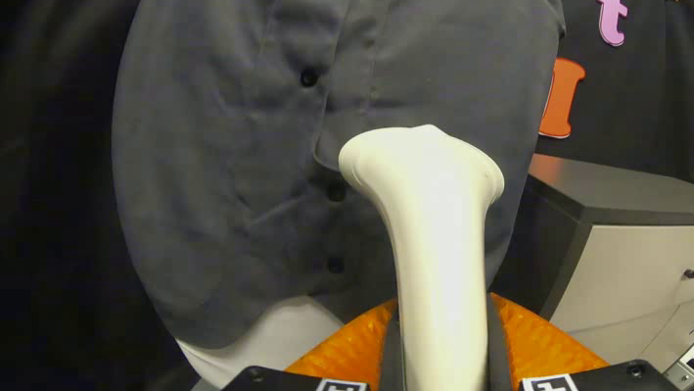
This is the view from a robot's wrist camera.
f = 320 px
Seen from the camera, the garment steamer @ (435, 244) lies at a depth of 4.8 inches.
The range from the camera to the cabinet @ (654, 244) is 8.4 inches.
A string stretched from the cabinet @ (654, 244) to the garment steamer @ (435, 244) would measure 11.4 inches.
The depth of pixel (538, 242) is 10.3 inches.
